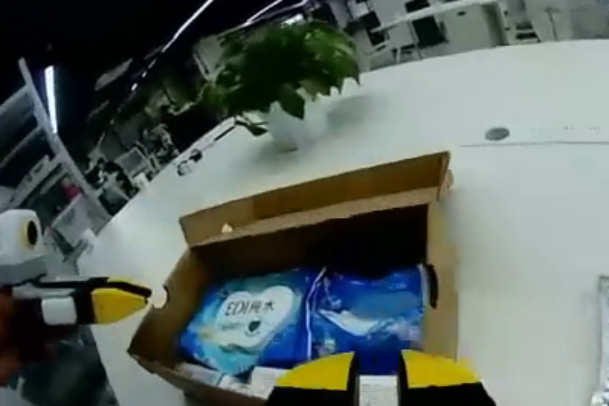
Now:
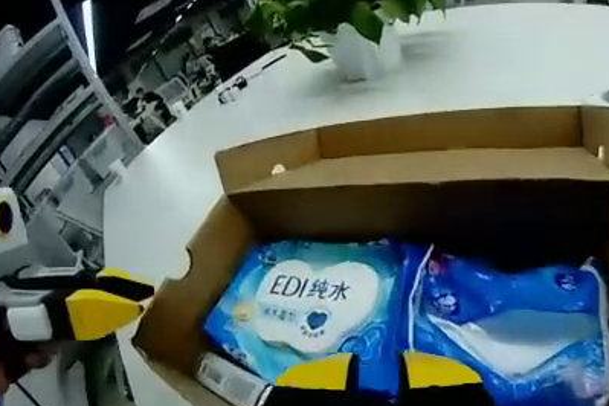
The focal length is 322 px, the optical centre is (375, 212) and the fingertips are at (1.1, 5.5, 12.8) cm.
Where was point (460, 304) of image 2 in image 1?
[343, 302]
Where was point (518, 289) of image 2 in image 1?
[376, 286]
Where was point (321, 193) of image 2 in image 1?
[255, 239]
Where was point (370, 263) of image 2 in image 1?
[287, 284]
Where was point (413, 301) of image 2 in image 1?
[309, 301]
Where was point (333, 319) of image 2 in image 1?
[264, 323]
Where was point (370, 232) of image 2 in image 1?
[288, 263]
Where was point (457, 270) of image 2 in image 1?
[340, 282]
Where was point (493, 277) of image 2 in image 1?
[364, 282]
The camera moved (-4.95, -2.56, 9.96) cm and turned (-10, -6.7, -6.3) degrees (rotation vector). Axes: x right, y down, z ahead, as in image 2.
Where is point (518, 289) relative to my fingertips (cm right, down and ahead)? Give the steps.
In image 1: (376, 286)
Lens distortion: too large to triangulate
Depth by eye ≈ 15.4 cm
Right of the camera ≈ 7.5 cm
Down from the camera ≈ 4.0 cm
From the fingertips = (right, down, depth) - fingertips = (7.5, 4.0, 15.4) - (1.1, 5.5, 12.8) = (6.4, -1.5, 2.6) cm
Would the fingertips close on that exact spot? no
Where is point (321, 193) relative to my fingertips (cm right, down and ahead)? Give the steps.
In image 1: (255, 239)
Lens distortion: too large to triangulate
Depth by eye ≈ 21.4 cm
Right of the camera = (x - centre x) · depth / focal length = (321 - 375) · 21.4 / 322 = -3.6 cm
Down from the camera = (y - centre y) · depth / focal length = (193 - 212) · 21.4 / 322 = -1.3 cm
From the fingertips = (right, down, depth) - fingertips = (-3.6, -1.3, 21.4) - (1.1, 5.5, 12.8) = (-4.7, -6.8, 8.6) cm
Would the fingertips close on that exact spot? no
